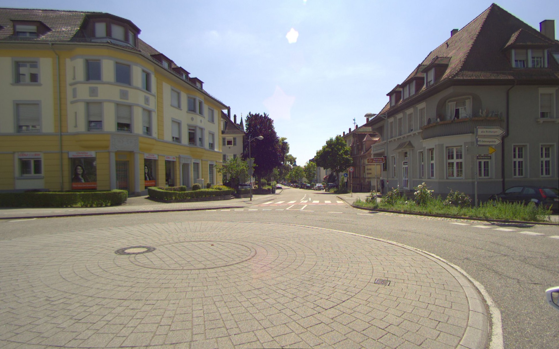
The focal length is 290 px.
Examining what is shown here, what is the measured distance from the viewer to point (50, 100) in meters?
21.1

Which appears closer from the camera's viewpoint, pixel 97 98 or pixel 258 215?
pixel 258 215

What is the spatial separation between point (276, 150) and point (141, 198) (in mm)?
32172

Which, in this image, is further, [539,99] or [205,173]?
[205,173]

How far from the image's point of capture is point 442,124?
2026cm

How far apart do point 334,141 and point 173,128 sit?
26362 mm

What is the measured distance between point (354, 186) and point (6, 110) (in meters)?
41.8

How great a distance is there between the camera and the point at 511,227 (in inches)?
387

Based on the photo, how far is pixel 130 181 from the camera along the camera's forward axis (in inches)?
889

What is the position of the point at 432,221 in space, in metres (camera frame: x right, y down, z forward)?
(5.89, 1.68, 11.19)

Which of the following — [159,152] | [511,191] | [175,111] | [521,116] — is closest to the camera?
[511,191]

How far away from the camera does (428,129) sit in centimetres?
2137

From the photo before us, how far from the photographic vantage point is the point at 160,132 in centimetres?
2614

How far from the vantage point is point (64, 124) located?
69.3 feet

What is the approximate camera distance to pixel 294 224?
10003mm

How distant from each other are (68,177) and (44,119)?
4361 mm

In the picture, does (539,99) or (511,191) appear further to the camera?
(539,99)

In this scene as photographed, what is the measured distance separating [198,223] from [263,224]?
2235 mm

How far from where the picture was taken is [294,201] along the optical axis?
2049 centimetres

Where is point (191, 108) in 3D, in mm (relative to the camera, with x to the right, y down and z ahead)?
(-11055, -7958, 35057)

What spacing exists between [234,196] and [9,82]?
18977 mm

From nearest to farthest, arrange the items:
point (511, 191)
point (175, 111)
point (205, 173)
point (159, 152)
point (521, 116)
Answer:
1. point (511, 191)
2. point (521, 116)
3. point (159, 152)
4. point (175, 111)
5. point (205, 173)

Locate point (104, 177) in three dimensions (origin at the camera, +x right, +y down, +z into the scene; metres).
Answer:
(-13.26, 0.08, 21.50)
